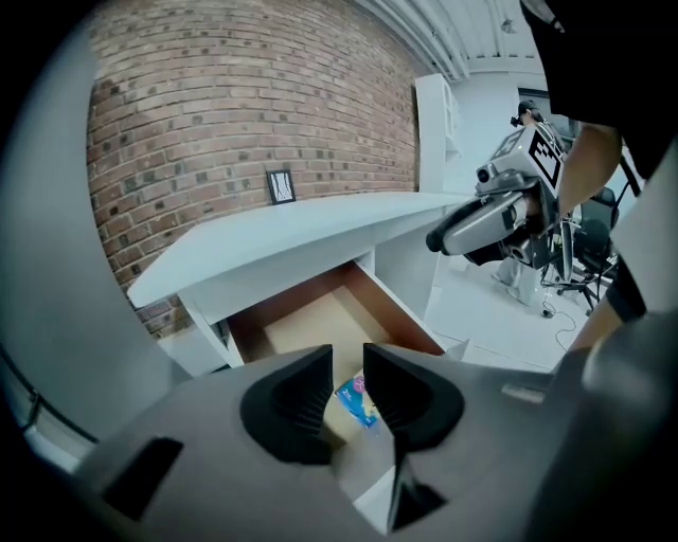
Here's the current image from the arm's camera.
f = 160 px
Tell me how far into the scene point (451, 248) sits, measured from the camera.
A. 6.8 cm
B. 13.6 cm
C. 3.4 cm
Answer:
B. 13.6 cm
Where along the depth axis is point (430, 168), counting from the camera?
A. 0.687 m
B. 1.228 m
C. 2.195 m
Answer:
B. 1.228 m
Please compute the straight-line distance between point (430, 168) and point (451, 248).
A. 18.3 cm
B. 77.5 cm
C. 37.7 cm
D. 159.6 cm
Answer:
D. 159.6 cm
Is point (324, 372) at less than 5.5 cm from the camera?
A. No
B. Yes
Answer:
A. No
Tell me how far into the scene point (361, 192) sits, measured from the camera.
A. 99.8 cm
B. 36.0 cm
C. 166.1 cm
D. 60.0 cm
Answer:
A. 99.8 cm
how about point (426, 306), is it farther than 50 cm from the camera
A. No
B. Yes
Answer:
B. Yes
